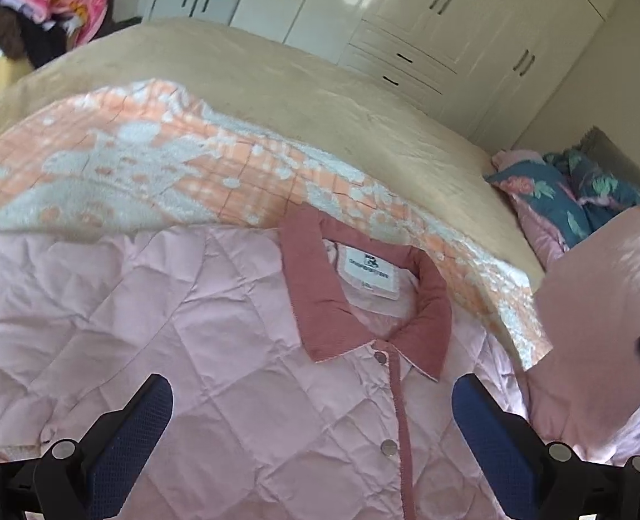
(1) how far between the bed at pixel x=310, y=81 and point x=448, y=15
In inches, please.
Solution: approximately 66.0 inches
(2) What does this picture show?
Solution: It shows a bedroom with a pink quilted jacket laid out in front of a gripper, an orange and white patterned blanket beneath it, a bed with a beige cover, colorful pillows on the right and white cabinets in the background.
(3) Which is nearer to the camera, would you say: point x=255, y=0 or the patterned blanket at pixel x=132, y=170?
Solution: the patterned blanket at pixel x=132, y=170
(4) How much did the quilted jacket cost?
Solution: I can't tell what the jacket cost from this photo.
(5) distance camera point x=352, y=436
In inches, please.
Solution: approximately 10.2 inches
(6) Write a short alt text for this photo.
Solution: A pale pink quilted jacket with a darker pink collar lies in front of two dark gripper fingers in a bedroom.
